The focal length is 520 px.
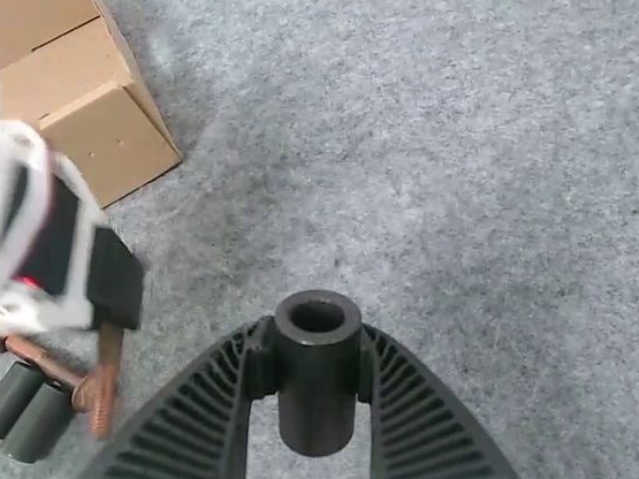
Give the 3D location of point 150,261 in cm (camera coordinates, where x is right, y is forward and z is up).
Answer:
(-9.5, 29.6, -1.3)

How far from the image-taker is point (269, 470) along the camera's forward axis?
22.7 centimetres

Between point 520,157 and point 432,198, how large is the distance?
5.2cm

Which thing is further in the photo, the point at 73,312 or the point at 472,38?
the point at 472,38

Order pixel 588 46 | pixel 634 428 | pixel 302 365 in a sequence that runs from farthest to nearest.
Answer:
pixel 588 46 > pixel 634 428 > pixel 302 365

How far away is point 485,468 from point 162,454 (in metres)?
0.05

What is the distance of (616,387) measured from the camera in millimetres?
209

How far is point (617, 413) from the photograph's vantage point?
0.20m

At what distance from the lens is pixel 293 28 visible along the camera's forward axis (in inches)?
14.39

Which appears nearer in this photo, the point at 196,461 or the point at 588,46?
the point at 196,461

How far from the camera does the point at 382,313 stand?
248mm

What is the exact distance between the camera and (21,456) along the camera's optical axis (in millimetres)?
242

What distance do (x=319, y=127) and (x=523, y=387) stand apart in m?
0.18

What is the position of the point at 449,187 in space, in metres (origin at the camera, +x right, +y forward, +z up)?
(0.069, 0.273, 0.028)

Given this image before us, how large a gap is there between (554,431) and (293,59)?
26.9cm

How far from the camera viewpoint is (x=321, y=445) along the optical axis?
4.81 inches

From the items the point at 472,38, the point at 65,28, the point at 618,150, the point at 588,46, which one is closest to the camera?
the point at 618,150

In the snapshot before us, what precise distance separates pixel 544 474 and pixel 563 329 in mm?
62

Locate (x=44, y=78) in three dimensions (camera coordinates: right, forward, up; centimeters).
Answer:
(-20.4, 40.0, 11.9)

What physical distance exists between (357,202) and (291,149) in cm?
5.8

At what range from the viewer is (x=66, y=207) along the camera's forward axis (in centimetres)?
16.7

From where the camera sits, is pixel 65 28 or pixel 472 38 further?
pixel 65 28

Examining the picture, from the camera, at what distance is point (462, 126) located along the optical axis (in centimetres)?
29.0
